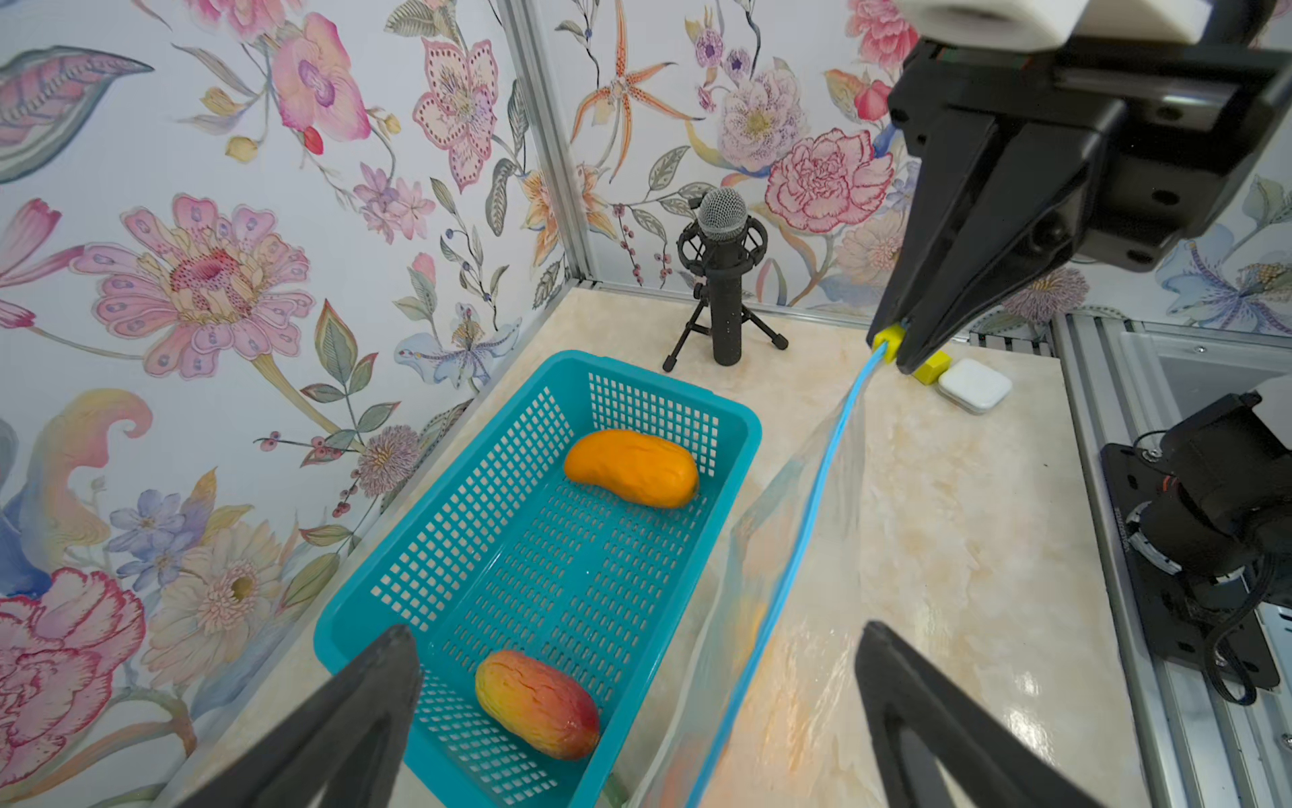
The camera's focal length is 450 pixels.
Input: How long is it, the orange mango at (631, 468)?
(A) 34.8 cm
(B) 14.6 cm
(C) 22.5 cm
(D) 53.6 cm
Output: B
Input: Quick one: the orange mango at (631, 468) or the red-yellow mango at (536, 703), which is farther out from the camera?
(A) the red-yellow mango
(B) the orange mango
Output: B
